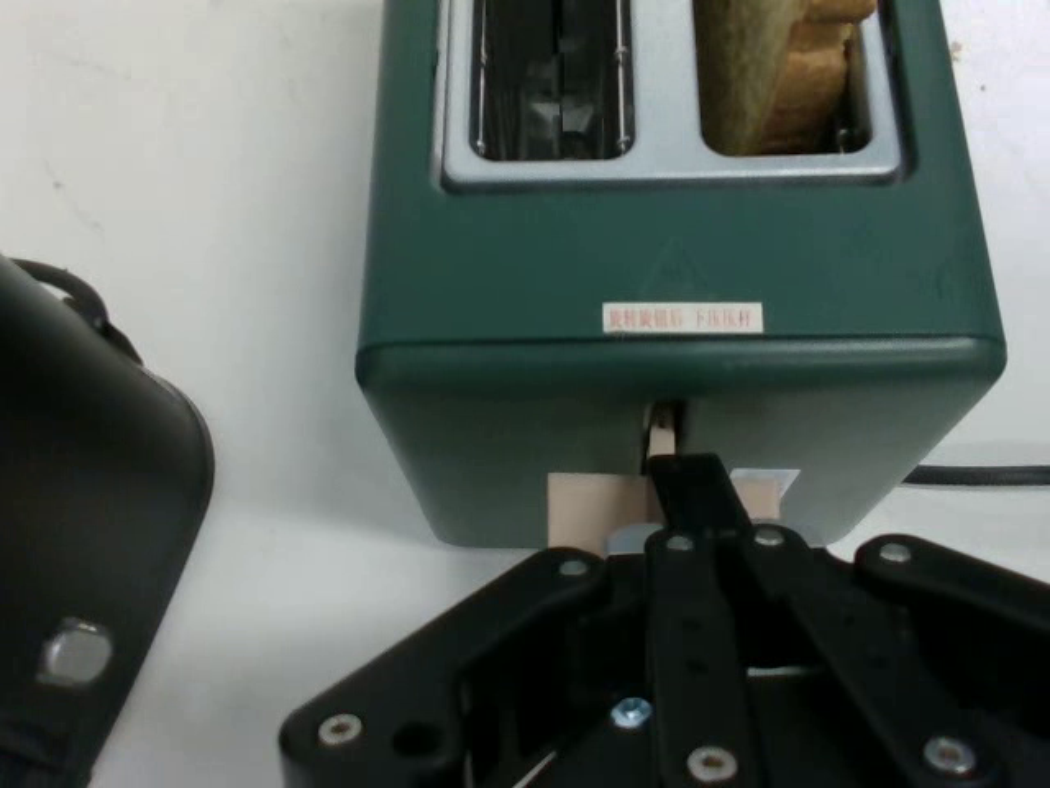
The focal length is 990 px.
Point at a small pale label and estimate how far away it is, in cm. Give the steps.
Pixel: (684, 317)
Endpoints: (602, 318), (762, 318)
Span in the image = 762 - 602 = 160 px
True span ≈ 3.0 cm
Distance = focal length * true span / span in the image = 990 * 3.0 / 160 = 18.6 cm
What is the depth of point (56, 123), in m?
0.409
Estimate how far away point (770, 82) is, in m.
0.220
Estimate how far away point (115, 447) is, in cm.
28.2
